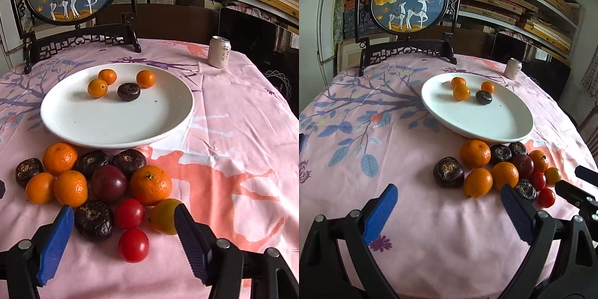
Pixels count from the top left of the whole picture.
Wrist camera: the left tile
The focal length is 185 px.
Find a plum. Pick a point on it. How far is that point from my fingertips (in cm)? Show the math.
Where the fingertips would meet: pixel (126, 211), depth ≈ 12.9 cm
Plum: pixel (109, 186), depth ≈ 18.1 cm
Ahead = object depth - fingertip depth = 18.1 - 12.9 = 5.2 cm
Right of the fingertips ≈ -1.7 cm
Down from the fingertips ≈ -1.1 cm
Straight-line distance = √(ahead² + right² + down²) = √(5.2² + (-1.7)² + (-1.1)²) = 5.6 cm
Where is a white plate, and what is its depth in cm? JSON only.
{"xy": [98, 126], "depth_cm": 27.8}
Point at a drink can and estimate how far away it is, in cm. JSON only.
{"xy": [220, 52], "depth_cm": 40.0}
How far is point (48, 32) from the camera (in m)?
1.118
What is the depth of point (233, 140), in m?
0.251
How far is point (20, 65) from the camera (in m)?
0.551
